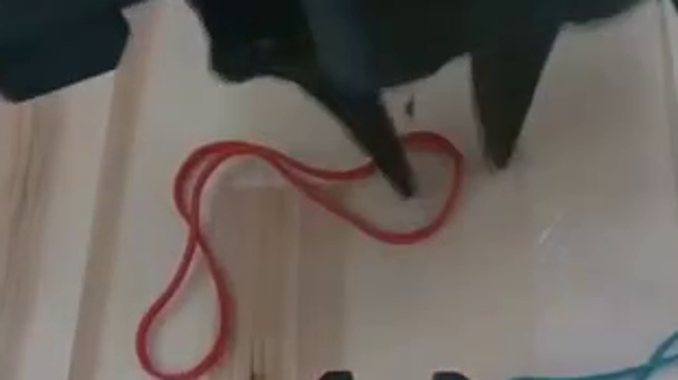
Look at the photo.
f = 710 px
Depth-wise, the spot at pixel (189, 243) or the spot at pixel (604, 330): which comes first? the spot at pixel (604, 330)
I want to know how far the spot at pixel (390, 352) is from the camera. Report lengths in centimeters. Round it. 19 centimetres
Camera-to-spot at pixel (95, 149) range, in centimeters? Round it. 23 centimetres
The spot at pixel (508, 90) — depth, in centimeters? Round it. 19 centimetres
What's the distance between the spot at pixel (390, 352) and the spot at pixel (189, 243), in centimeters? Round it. 7 centimetres
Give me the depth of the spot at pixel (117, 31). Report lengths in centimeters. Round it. 14 centimetres
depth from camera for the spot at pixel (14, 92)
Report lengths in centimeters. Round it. 15 centimetres
